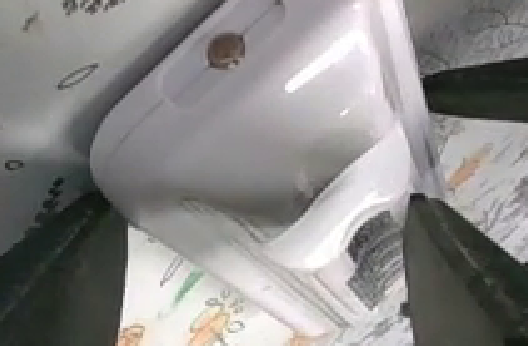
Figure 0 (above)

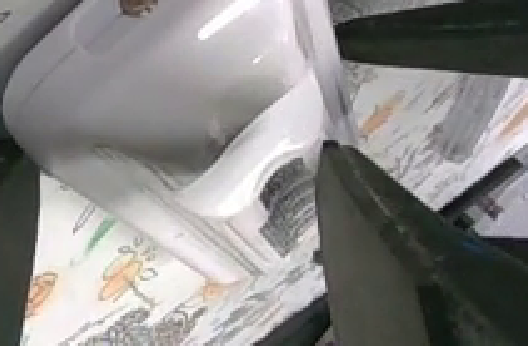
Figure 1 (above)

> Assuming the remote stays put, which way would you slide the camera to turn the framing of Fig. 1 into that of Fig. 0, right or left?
Left.
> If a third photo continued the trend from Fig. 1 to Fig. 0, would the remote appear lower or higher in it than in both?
Lower.
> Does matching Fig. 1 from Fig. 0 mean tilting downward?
Yes.
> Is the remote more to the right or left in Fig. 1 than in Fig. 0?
Left.
